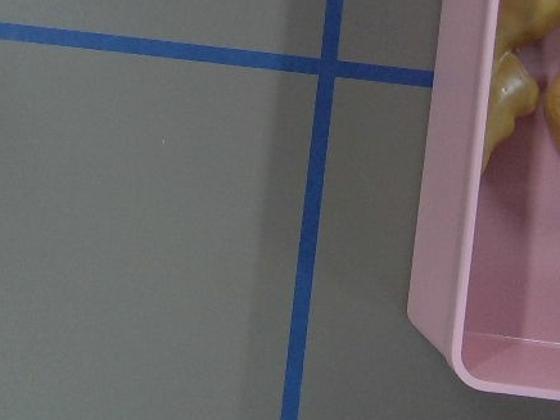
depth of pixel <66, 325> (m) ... 0.343
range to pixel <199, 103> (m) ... 0.354
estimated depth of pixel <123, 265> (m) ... 0.347
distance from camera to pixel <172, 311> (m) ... 0.348
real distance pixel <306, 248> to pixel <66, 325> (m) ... 0.149
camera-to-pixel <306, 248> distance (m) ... 0.355
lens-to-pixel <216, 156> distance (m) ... 0.353
